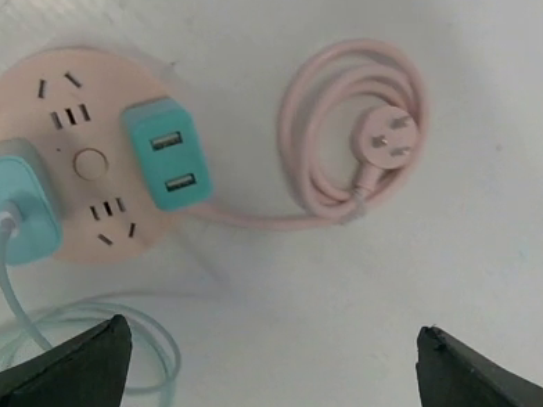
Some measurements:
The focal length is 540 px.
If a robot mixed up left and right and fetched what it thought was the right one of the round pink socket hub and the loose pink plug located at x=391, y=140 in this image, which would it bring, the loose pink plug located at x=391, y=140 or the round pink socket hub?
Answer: The round pink socket hub
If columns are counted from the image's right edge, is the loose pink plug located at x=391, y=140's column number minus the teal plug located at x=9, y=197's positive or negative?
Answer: Negative
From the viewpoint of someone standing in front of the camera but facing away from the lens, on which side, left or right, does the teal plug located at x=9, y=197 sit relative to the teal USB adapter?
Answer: Left
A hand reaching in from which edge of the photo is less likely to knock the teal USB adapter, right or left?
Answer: Right
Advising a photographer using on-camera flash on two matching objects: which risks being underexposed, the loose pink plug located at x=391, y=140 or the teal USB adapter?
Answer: The loose pink plug
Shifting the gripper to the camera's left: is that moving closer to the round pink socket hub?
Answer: Yes
